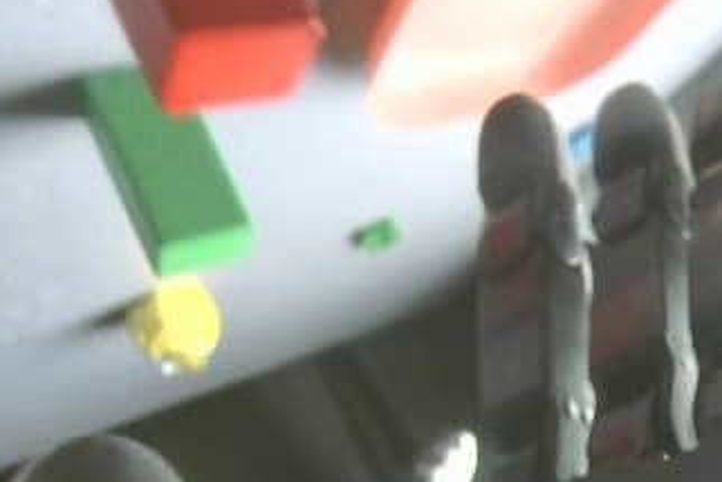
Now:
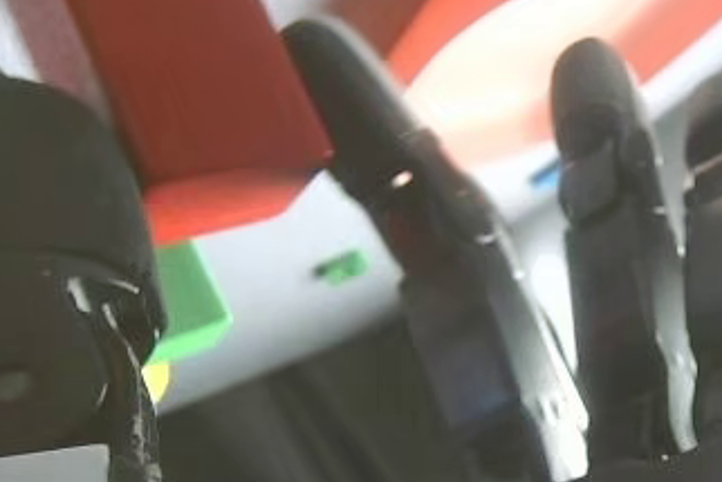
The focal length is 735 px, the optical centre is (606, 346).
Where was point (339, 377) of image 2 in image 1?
[382, 357]
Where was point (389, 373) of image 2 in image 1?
[428, 354]
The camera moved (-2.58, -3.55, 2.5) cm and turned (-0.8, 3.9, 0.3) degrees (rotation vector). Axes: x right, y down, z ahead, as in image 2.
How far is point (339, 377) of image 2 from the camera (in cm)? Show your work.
Match in image 1: (382, 357)
Lens distortion: small
Without the rotation = (382, 357) rotated by (0.8, -3.9, -0.3) degrees = (326, 348)
Shift in y = 348 - 377 = -29 px
Pixels from centre = 348 - 346 = 2 px
Depth = (focal length * move down - pixels from centre * move ahead) / shift = (735 * (-3.55) - 2 * 2.5) / (-29) = (-2609.25 - 5) / (-29) = -2614.25 / (-29) = 90.1 cm
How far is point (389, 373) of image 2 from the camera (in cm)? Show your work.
Match in image 1: (428, 354)
Lens distortion: small
Without the rotation = (428, 354) rotated by (0.8, -3.9, -0.3) degrees = (374, 345)
Shift in y = 345 - 373 = -28 px
Pixels from centre = 345 - 346 = -1 px
Depth = (focal length * move down - pixels from centre * move ahead) / shift = (735 * (-3.55) - (-1) * 2.5) / (-28) = (-2609.25 - (-2.5)) / (-28) = -2606.75 / (-28) = 93.1 cm
